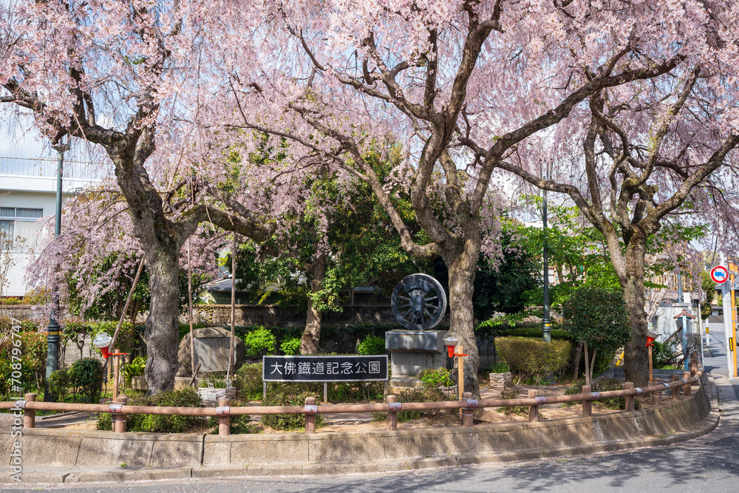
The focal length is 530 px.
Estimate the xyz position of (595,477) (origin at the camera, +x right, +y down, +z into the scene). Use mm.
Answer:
(3373, 3456, 7930)

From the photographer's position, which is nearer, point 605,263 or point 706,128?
point 706,128

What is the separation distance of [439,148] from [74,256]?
11058mm

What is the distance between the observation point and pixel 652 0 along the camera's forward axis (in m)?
11.6

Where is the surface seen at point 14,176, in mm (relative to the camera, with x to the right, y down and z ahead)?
(-16539, -3270, 24719)

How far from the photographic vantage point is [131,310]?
17844mm

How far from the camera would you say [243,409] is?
863 cm

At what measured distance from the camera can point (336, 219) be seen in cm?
1817

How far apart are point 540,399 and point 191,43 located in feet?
30.6

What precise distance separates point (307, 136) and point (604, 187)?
11.1m

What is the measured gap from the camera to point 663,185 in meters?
17.5

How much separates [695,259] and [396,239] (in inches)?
433

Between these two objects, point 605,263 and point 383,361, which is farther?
point 605,263

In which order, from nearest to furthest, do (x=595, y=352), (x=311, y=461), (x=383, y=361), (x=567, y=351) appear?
(x=311, y=461)
(x=383, y=361)
(x=595, y=352)
(x=567, y=351)

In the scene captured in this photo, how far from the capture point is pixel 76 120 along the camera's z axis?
8.84m

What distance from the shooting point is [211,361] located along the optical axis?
1583cm

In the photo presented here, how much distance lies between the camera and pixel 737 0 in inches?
444

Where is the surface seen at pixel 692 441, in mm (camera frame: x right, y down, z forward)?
(6459, 3897, 10602)

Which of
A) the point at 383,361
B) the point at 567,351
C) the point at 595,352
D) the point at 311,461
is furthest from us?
the point at 567,351

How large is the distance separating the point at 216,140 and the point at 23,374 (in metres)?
7.89

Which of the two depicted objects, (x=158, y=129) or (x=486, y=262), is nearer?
(x=158, y=129)

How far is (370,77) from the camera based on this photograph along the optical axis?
1141 centimetres

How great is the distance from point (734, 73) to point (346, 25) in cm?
873
